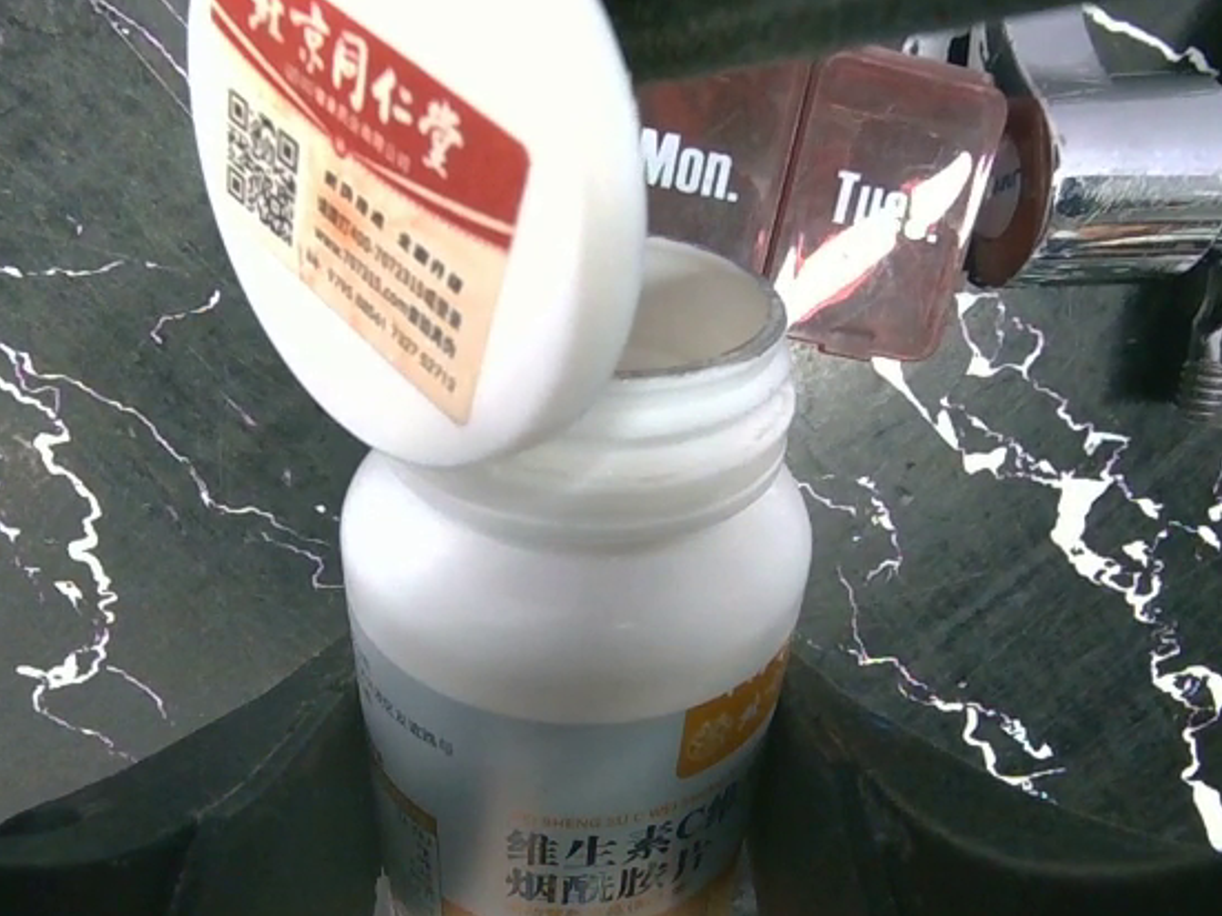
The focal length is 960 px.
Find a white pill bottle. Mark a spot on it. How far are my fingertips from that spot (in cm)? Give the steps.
Where the fingertips would meet: pixel (563, 644), depth ≈ 14.9 cm
White pill bottle: pixel (546, 355), depth ≈ 5.9 cm
Ahead = object depth − fingertip depth = 5.9 − 14.9 = -9.0 cm
Right of the fingertips ≈ 0.0 cm
Down from the fingertips ≈ -2.8 cm
Distance = √(ahead² + right² + down²) = √((-9.0)² + 0.0² + (-2.8)²) = 9.4 cm
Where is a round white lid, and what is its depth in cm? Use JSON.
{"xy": [418, 127], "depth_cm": 5.6}
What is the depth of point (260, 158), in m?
0.067
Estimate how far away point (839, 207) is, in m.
0.132
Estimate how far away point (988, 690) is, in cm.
18.5
